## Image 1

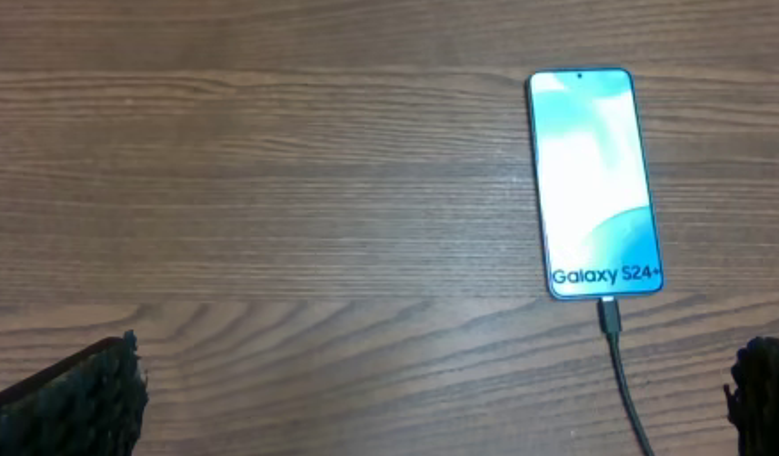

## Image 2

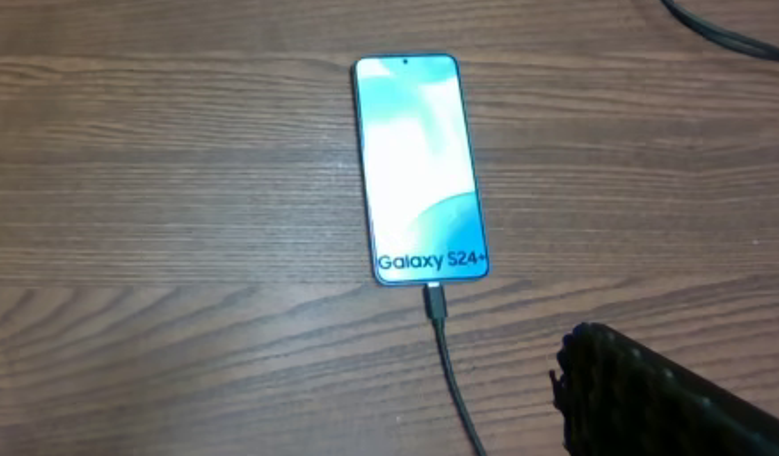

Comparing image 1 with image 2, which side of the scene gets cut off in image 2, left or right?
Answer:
Left.
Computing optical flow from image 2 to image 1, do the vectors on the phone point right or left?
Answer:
Right.
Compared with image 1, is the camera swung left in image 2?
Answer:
No.
